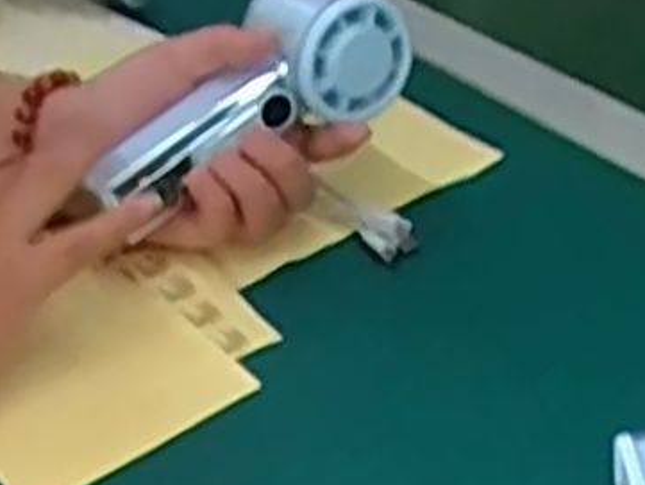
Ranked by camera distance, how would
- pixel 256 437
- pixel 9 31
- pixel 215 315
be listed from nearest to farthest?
pixel 256 437 < pixel 215 315 < pixel 9 31

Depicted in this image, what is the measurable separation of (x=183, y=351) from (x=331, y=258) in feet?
0.29

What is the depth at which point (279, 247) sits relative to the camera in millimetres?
593

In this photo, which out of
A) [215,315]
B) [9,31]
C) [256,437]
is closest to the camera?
[256,437]

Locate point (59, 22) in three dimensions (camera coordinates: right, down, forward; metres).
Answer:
(-0.157, -0.132, 0.799)

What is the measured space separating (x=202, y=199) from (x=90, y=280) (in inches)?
2.45

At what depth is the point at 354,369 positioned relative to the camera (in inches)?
21.20

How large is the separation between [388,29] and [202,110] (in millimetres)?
87

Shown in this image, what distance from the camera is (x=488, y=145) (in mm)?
638

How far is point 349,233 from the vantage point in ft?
1.99

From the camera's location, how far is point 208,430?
0.51 metres

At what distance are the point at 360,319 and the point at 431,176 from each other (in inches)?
3.91

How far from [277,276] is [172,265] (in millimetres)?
47

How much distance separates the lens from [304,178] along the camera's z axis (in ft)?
1.91

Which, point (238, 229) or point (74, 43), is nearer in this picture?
point (238, 229)

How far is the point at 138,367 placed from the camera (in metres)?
0.53

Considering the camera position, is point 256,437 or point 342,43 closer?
point 256,437

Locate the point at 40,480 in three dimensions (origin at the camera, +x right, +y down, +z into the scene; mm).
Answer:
(-102, 86, 476)

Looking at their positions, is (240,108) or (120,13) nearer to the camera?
(240,108)

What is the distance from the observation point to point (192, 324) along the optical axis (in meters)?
0.55

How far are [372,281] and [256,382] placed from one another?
78 mm

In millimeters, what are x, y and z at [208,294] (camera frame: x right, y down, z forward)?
(-49, 22, 570)

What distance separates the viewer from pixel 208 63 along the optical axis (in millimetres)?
579
